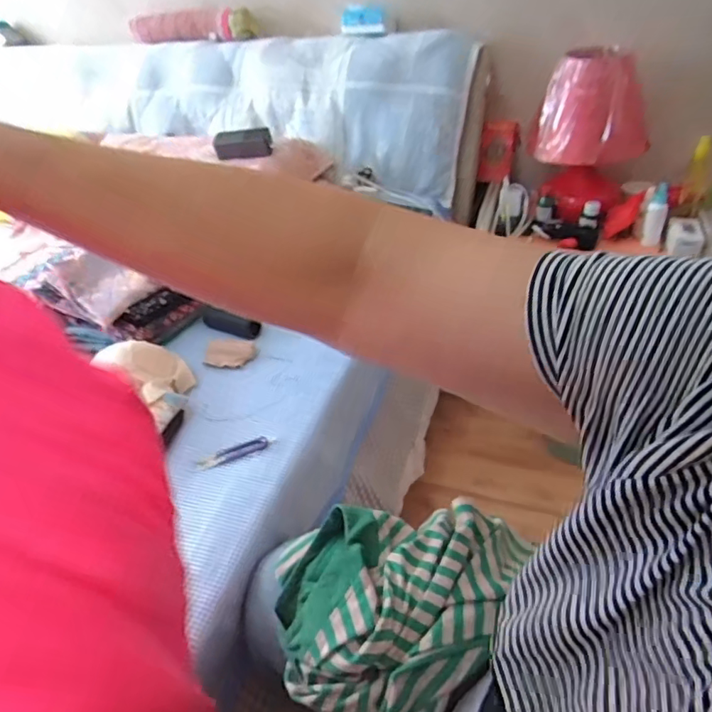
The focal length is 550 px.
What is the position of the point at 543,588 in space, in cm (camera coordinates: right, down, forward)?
(10.0, 12.3, 29.0)

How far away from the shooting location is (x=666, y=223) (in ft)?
3.974

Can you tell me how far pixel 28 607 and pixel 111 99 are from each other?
5.262 ft

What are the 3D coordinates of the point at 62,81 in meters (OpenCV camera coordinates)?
(-0.826, -0.774, 1.537)

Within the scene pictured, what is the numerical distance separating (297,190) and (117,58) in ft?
4.916

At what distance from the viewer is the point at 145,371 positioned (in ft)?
2.575

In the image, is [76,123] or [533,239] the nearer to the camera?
[533,239]

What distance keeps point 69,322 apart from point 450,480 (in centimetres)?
84.0

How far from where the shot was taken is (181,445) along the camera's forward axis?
745 millimetres

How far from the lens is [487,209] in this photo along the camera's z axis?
4.524ft

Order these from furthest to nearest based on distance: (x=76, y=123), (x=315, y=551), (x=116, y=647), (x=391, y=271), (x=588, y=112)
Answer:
(x=76, y=123)
(x=588, y=112)
(x=315, y=551)
(x=116, y=647)
(x=391, y=271)

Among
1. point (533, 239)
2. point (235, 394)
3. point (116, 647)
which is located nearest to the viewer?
point (116, 647)

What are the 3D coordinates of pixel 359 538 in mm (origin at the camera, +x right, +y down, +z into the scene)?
(4, 190, 568)

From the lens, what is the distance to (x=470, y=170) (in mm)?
1452

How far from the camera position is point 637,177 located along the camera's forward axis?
1430 mm

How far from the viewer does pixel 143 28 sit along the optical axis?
1.570m

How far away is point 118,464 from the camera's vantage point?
13.26 inches

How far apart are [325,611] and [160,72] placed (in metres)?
1.445

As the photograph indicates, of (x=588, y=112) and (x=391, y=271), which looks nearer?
(x=391, y=271)

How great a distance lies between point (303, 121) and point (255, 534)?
105.9 centimetres

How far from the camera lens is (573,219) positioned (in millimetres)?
1326

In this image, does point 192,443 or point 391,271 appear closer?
point 391,271

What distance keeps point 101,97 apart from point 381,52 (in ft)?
2.677
